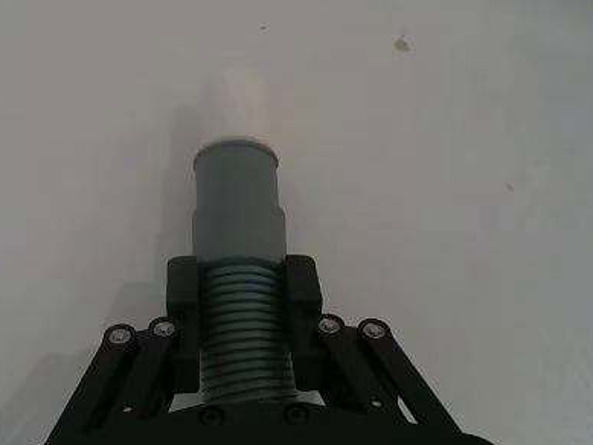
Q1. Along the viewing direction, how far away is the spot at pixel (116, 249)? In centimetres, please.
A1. 18.7

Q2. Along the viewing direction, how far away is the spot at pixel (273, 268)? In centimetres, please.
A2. 15.8

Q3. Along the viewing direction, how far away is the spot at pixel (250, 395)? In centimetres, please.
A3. 14.2

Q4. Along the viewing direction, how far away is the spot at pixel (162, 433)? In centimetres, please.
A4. 10.1

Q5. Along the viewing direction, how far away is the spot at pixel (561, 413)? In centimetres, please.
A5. 16.5

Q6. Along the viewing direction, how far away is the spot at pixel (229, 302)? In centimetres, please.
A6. 15.0

